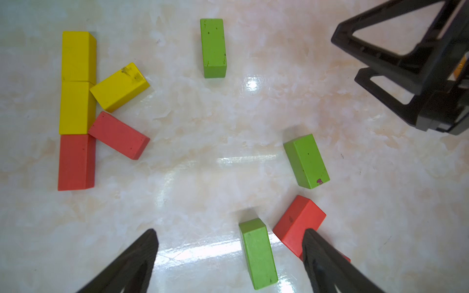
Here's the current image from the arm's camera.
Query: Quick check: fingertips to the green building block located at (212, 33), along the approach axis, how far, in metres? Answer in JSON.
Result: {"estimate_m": 0.182}
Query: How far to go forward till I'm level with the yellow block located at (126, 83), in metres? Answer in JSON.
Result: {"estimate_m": 0.151}
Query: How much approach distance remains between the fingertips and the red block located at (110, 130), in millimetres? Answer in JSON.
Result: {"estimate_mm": 120}
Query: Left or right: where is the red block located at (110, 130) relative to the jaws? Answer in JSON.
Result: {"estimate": "left"}
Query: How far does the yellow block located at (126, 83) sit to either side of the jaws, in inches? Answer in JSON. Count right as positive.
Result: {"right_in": -5.2}
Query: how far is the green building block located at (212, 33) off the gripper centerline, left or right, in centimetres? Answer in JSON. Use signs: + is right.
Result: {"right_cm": -2.4}
